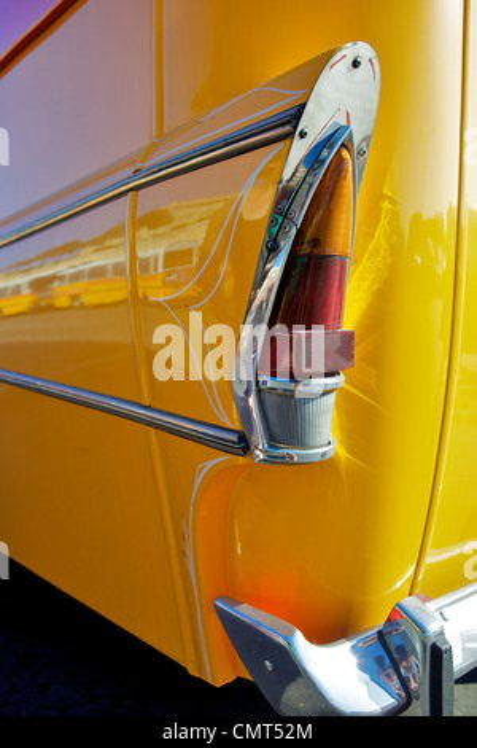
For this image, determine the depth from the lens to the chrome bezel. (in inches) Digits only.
28.4

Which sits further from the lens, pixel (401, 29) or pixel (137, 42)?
pixel (137, 42)

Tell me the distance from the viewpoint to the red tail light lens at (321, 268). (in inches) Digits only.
29.2

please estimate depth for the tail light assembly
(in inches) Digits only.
29.2

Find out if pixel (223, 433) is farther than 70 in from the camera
no

